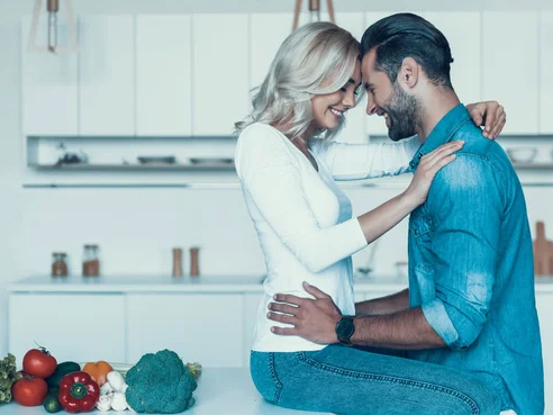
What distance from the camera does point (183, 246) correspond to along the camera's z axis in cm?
533

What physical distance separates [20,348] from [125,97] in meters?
1.57

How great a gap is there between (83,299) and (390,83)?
9.78ft

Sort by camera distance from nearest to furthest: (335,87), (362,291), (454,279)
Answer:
(454,279) < (335,87) < (362,291)

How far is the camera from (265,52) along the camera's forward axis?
4888 millimetres

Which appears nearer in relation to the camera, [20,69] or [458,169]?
[458,169]

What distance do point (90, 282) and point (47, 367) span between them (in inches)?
99.2

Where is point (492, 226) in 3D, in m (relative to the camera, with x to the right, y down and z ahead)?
(0.52, 0.05, 2.01)

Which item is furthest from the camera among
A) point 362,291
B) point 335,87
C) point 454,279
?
point 362,291

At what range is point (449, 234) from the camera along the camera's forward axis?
2.03 m

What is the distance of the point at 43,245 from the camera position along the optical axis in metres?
5.34

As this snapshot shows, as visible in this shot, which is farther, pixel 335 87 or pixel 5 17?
pixel 5 17

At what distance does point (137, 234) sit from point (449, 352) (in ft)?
11.1

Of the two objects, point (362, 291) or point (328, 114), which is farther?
point (362, 291)

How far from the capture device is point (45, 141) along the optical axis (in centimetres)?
531

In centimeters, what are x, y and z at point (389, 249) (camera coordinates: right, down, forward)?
(71, 26, 523)

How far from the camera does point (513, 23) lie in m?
4.80

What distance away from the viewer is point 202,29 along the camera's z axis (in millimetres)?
4910

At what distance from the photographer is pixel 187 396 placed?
7.37 feet

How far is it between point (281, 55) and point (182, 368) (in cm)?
90

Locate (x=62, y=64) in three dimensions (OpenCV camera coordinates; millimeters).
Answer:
(-1255, -837, 4943)

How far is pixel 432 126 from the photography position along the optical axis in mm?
2271

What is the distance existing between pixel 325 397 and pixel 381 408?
5.9 inches
